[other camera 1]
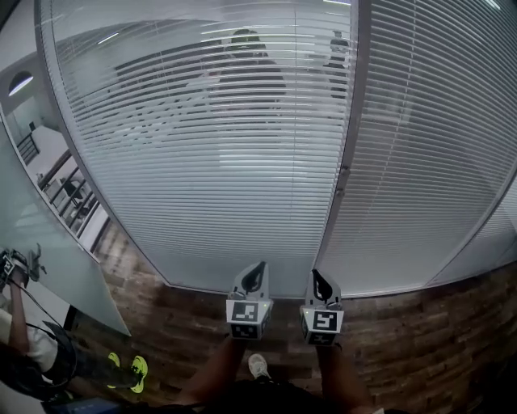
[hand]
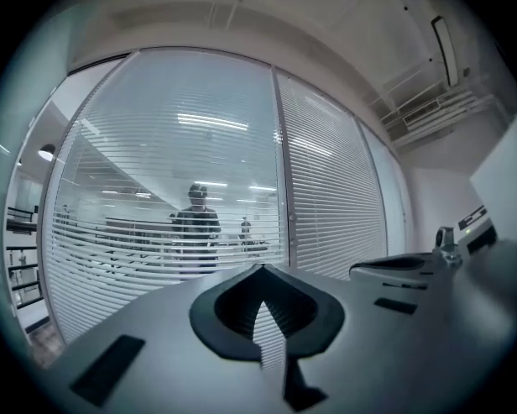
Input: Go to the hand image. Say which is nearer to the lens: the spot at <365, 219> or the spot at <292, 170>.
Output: The spot at <292, 170>.
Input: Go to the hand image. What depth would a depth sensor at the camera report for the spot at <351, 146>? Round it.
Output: 0.66 m.
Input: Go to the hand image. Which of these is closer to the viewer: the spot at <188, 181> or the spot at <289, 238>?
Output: The spot at <188, 181>.
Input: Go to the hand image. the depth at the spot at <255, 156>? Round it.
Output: 0.42 m.
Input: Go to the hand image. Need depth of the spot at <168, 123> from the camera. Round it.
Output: 0.32 m.
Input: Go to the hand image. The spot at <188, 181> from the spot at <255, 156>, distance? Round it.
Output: 0.23 m.
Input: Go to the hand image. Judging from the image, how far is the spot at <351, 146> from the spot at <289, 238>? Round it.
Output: 0.75 m.
